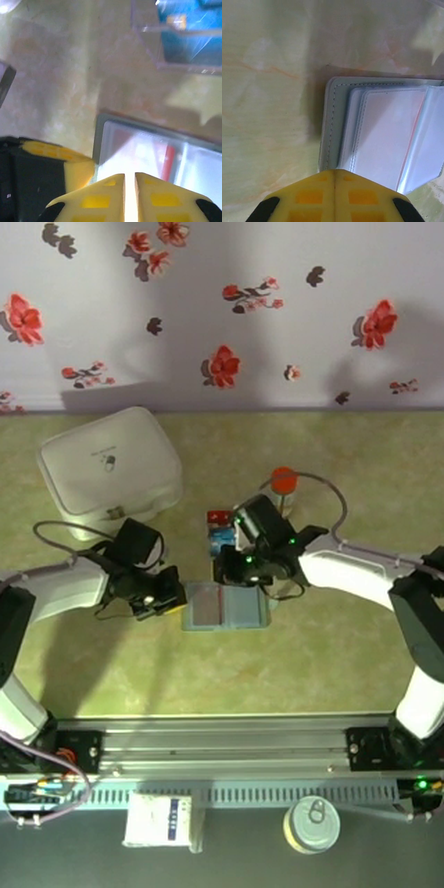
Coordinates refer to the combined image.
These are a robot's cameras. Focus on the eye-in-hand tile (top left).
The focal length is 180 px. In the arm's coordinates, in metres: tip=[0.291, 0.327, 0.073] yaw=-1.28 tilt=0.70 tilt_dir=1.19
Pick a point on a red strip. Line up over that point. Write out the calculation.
Red strip: pixel (167, 159)
Where the gripper would land: (167, 157)
Gap right in the image ≈ 0.000 m
Gap up in the image ≈ -0.002 m
Image right, in the arm's axes = (cos(yaw), sin(yaw)) = (cos(-1.28), sin(-1.28)) = (0.287, -0.958)
Image up, in the arm's axes = (-sin(yaw), cos(yaw)) = (0.958, 0.287)
Move = gap right × image right + gap up × image up = 0.000 × (0.287, -0.958) + (-0.002) × (0.958, 0.287) = (-0.002, -0.001) m
Target = tip + move = (0.291, 0.327) + (-0.002, -0.001) = (0.289, 0.326) m
Length of the move = √((-0.002)² + (-0.001)²) = 0.002 m
Lined up before the move (within 0.02 m)? 0.002 < 0.02, so yes
